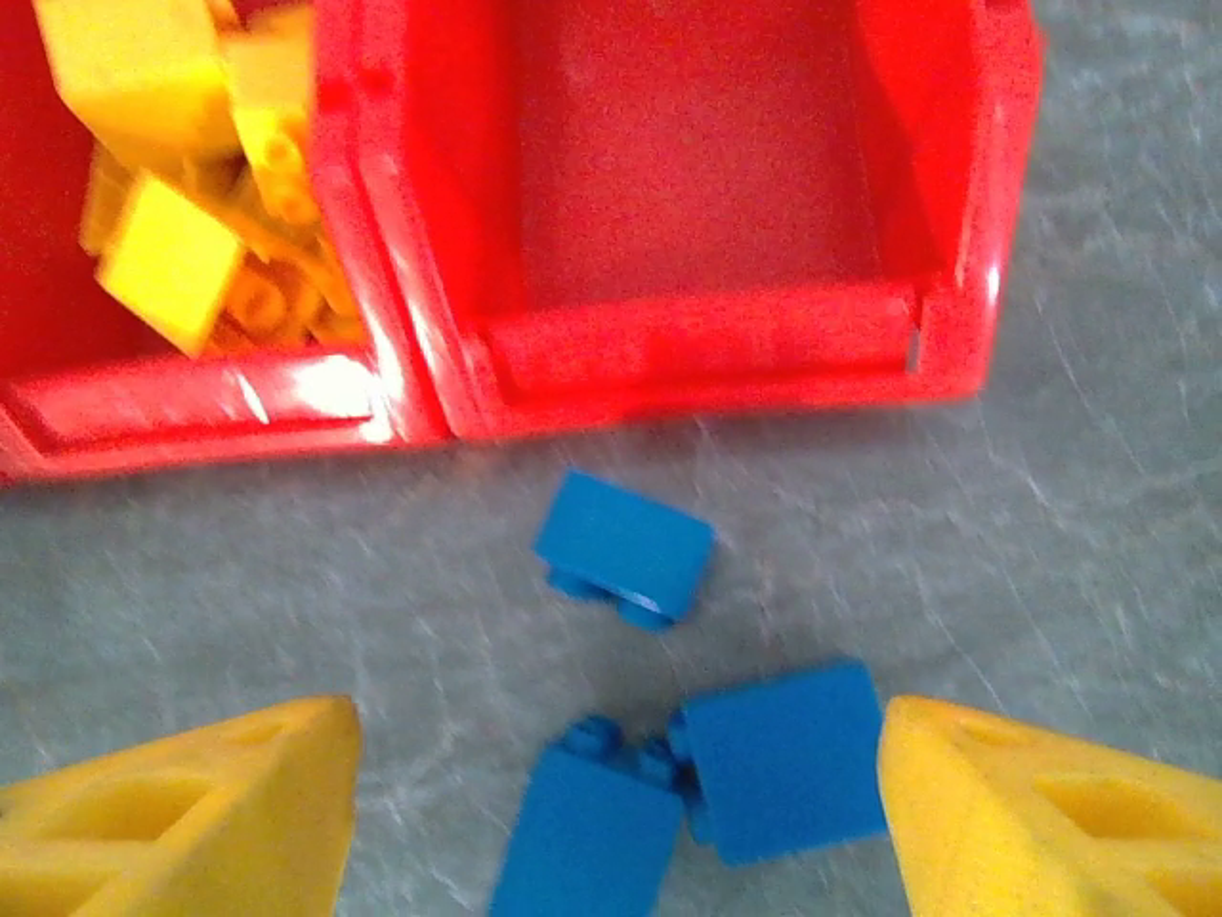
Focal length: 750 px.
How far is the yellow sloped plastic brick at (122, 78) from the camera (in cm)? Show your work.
Real size ≈ 3.8 cm
Edge pixels: (59, 91), (222, 60)
Apparent size = √((222 - 59)² + (91 - 60)²) = 166 px
Depth = focal length × real size / apparent size = 750 × 3.8 / 166 = 17.2 cm
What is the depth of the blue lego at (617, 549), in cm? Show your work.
Real size ≈ 3.2 cm
Edge pixels: (548, 518), (697, 586)
Apparent size = √((697 - 548)² + (586 - 518)²) = 164 px
Depth = focal length × real size / apparent size = 750 × 3.2 / 164 = 14.6 cm
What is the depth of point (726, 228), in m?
0.21
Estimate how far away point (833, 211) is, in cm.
20.3
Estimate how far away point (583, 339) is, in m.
0.16
